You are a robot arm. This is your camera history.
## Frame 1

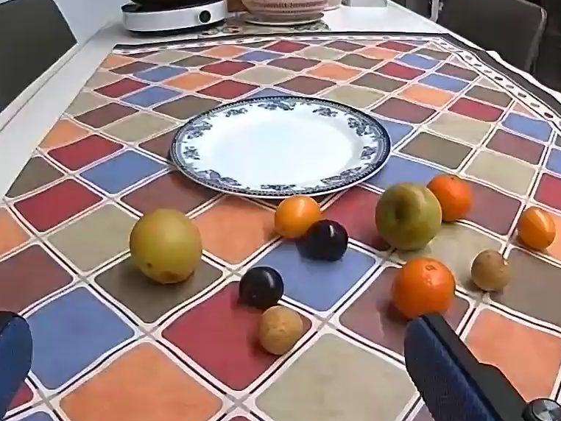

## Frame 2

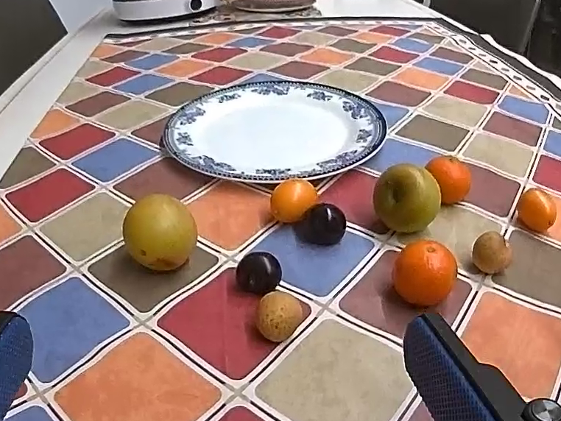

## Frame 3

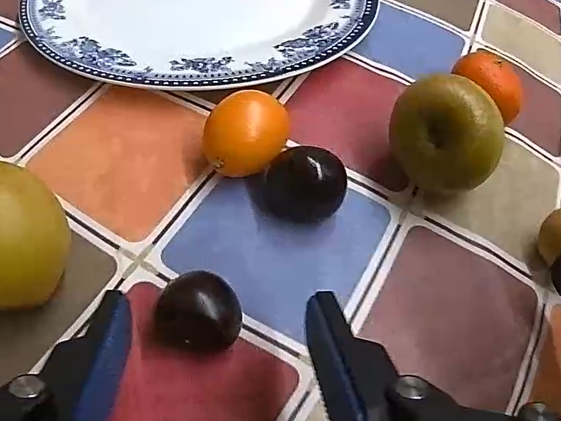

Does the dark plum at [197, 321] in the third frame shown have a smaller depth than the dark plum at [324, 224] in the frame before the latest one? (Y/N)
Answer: Y.
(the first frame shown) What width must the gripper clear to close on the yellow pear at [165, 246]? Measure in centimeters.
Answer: 4.8 cm.
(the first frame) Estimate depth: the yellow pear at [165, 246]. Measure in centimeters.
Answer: 28.6 cm.
